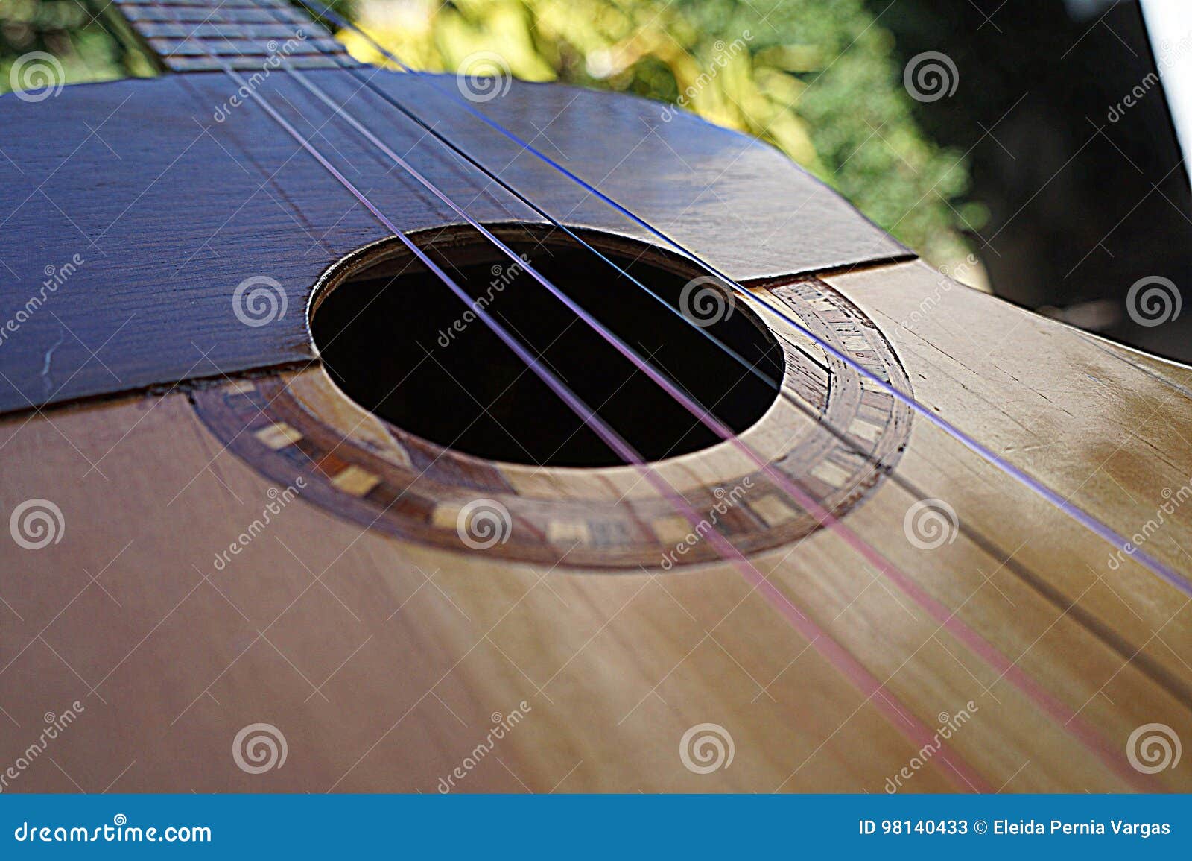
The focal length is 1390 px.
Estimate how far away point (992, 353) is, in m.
0.219
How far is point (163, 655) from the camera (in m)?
0.149
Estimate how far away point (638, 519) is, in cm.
17.2
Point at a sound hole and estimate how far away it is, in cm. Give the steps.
Pixel: (498, 389)
Endpoints: (311, 328), (780, 367)
Span in pixels = √((780 - 311)² + (367 - 328)²) = 471 px
True span ≈ 8.3 cm
Distance = focal length × true span / span in pixels = 1390 × 8.3 / 471 = 24.5 cm
